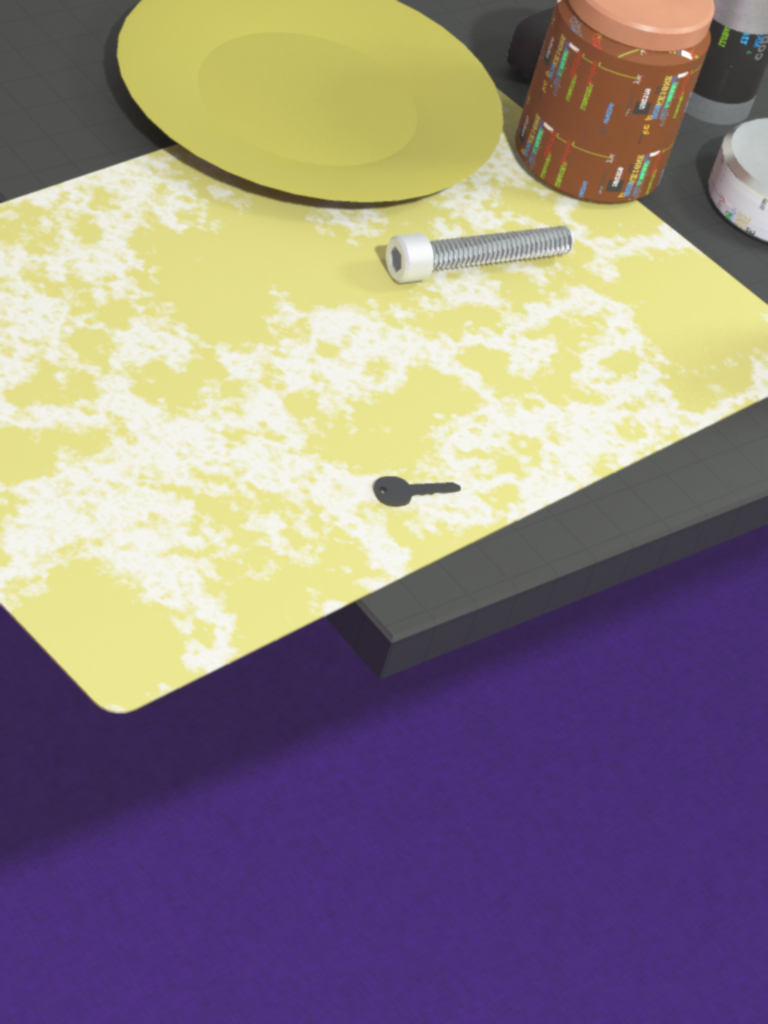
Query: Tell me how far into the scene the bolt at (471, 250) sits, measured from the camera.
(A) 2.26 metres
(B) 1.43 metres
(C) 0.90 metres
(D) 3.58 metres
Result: (B) 1.43 metres
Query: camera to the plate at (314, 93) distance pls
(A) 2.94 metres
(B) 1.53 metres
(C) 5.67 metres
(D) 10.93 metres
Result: (B) 1.53 metres
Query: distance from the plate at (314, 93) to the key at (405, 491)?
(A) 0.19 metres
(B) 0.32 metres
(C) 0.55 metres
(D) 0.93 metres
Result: (B) 0.32 metres
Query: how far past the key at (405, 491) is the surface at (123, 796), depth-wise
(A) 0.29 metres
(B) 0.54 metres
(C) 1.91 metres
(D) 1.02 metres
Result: (D) 1.02 metres
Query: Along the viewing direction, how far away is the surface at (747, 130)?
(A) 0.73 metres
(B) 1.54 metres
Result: (B) 1.54 metres
